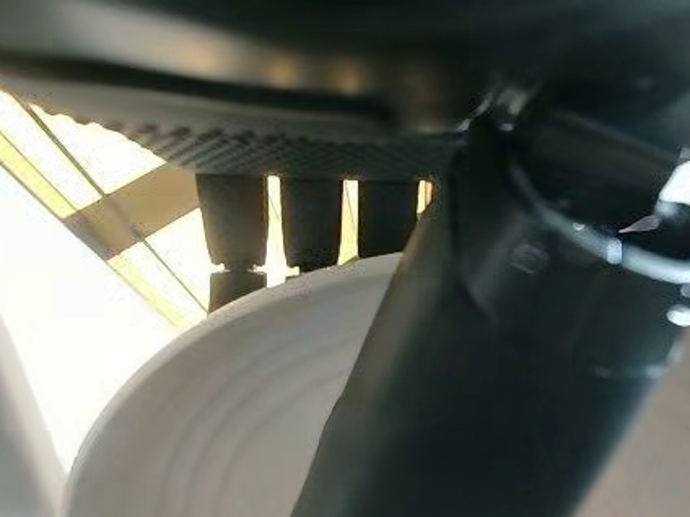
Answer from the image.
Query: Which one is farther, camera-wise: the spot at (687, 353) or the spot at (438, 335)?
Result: the spot at (687, 353)
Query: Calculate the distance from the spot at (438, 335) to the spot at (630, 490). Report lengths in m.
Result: 0.116 m
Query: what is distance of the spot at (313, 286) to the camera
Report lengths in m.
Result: 0.106 m
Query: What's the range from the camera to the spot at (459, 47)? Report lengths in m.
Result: 0.052 m
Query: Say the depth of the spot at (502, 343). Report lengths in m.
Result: 0.055 m
